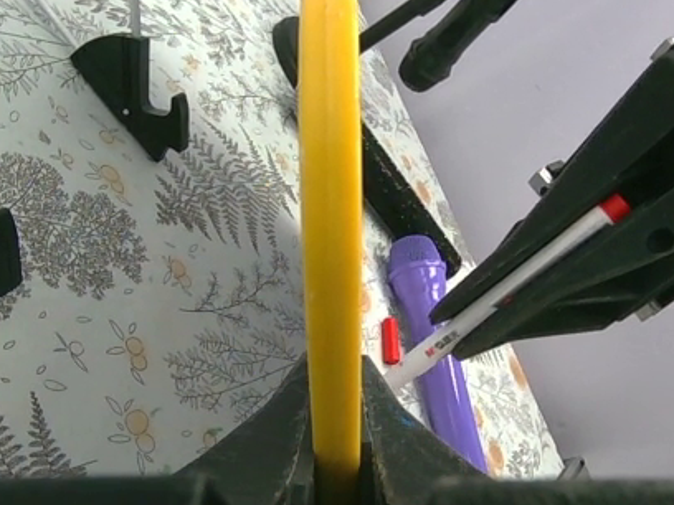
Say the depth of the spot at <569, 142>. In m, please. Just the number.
0.793
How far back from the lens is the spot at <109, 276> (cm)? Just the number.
30.7
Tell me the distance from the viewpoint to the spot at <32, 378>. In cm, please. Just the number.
25.0
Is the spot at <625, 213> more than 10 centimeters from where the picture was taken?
Yep
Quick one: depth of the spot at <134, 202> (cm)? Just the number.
34.5
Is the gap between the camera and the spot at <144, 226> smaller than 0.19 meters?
Nope
